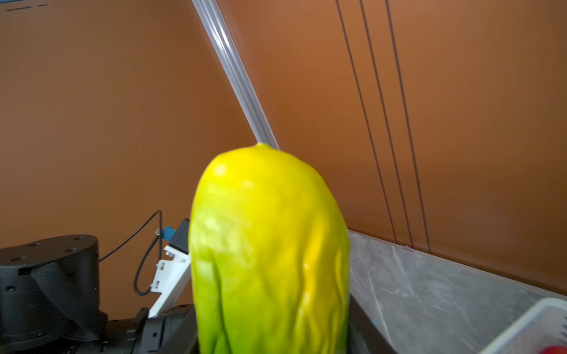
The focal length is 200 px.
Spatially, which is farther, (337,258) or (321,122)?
(321,122)

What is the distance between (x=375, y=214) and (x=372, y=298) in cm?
19.1

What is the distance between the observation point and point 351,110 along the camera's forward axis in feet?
1.392

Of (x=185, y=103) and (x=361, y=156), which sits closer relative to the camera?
(x=361, y=156)

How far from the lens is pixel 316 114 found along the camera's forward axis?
1.616 feet

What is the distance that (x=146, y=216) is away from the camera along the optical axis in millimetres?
489

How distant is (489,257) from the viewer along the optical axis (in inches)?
15.16

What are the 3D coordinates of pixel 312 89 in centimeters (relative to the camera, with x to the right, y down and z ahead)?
(8.2, -18.2, 46.4)

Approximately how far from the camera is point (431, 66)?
0.298 metres

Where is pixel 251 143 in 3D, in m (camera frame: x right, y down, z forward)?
(-0.087, -0.090, 0.655)

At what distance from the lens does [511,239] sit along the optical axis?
0.343m

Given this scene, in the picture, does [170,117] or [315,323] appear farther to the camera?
[170,117]

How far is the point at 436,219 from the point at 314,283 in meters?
0.485

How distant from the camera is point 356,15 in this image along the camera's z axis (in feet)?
1.082

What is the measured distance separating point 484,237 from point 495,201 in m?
0.083

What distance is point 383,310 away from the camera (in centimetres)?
40.2

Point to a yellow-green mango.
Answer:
(270, 244)

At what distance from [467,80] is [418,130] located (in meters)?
0.092
